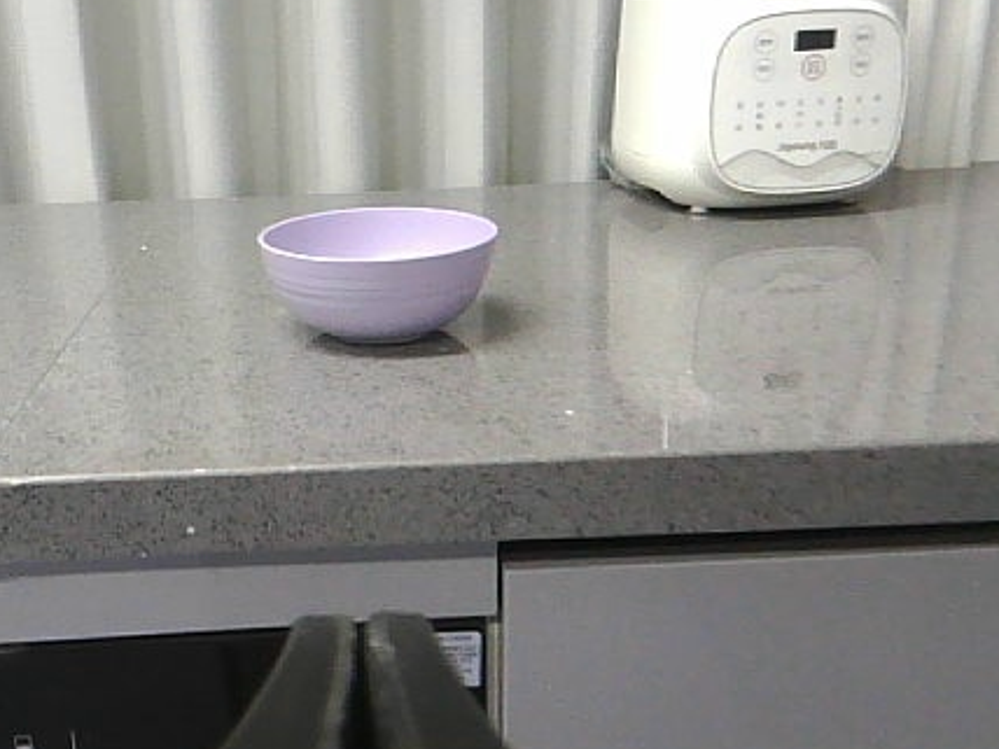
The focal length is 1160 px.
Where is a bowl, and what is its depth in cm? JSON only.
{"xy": [372, 274], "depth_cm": 59.1}
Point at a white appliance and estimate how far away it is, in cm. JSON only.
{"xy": [762, 33], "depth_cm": 84.3}
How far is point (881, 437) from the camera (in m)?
0.499
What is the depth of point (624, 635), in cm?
53.8
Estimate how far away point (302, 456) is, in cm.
50.3
